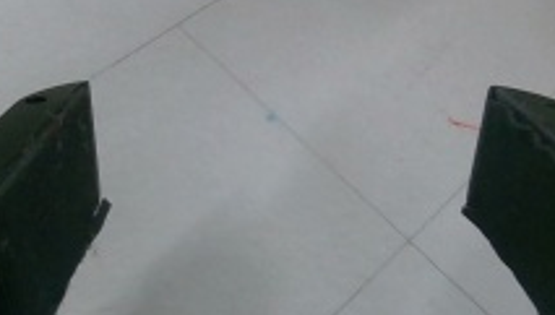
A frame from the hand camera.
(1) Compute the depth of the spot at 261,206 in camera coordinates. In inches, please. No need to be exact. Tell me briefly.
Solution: From where the picture was taken, the spot at 261,206 is about 6 inches away.
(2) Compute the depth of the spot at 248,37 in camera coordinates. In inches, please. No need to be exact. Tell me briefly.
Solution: From where the picture was taken, the spot at 248,37 is about 7 inches away.
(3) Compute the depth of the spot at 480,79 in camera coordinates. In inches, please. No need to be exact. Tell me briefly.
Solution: From where the picture was taken, the spot at 480,79 is about 7 inches away.
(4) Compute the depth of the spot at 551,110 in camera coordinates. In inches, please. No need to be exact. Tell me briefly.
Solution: From where the picture was taken, the spot at 551,110 is about 4 inches away.
